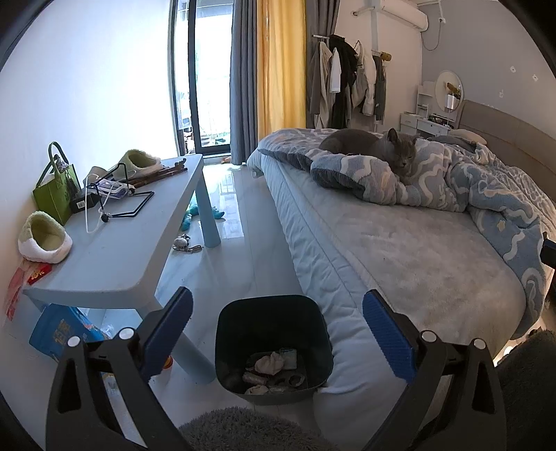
Tell me the distance from the viewpoint to point (169,379).
A. 19.2in
B. 9.4in
A.

How far off is point (416,147) from whoever took this picture?
A. 35.7in
B. 21.5in
C. 12.9in
D. 7.8in
B.

Quick one: depth of point (248,155)?
A. 39.6in
B. 78.4in
C. 20.0in
D. 155.2in
B.

Does point (402,68) lie farther from the camera than point (319,236)?
A. Yes
B. No
A.

Where along the depth axis is point (391,202), counting from the camera?
A. 19.3in
B. 31.7in
A.

Can you measure point (416,147) to point (248,155)?
A. 66.2in
B. 37.5in
C. 116.9in
D. 206.5in
A.

From the camera, how far is point (249,330)?
A. 20.2in
B. 32.9in
A.

